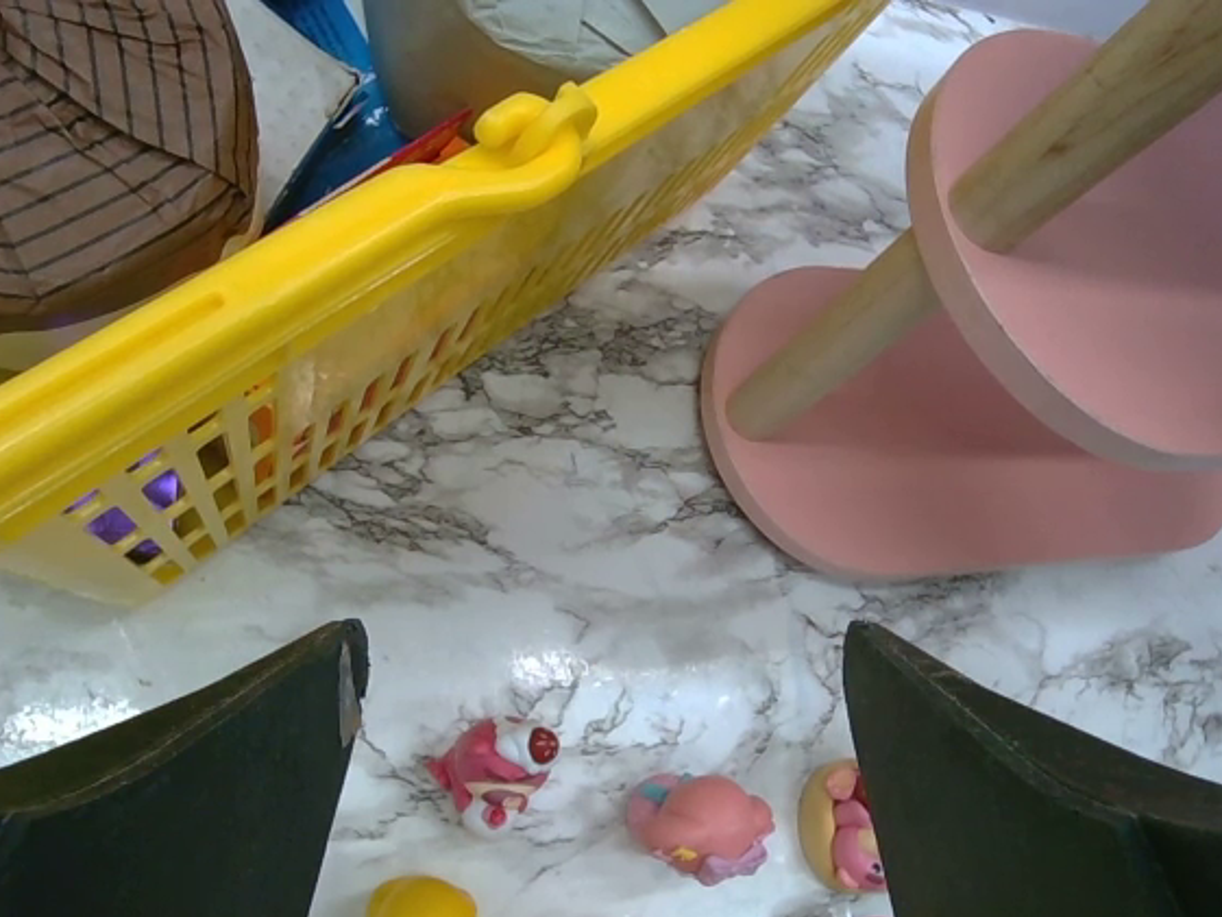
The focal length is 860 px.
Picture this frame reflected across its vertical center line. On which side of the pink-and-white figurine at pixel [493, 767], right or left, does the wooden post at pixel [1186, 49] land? left
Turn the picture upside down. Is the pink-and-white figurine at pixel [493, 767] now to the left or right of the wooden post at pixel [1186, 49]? right
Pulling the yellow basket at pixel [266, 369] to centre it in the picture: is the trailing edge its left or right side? left
